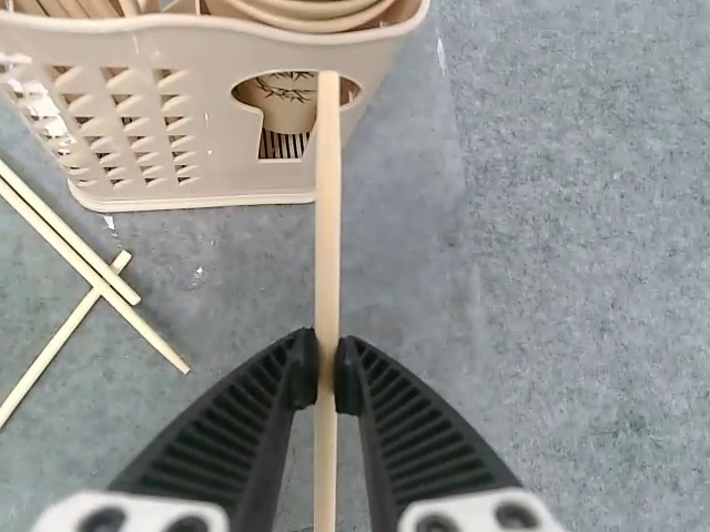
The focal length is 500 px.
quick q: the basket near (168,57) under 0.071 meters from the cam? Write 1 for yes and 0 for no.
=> 0
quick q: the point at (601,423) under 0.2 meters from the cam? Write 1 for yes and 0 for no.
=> 0
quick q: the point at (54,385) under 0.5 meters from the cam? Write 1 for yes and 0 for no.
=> 1
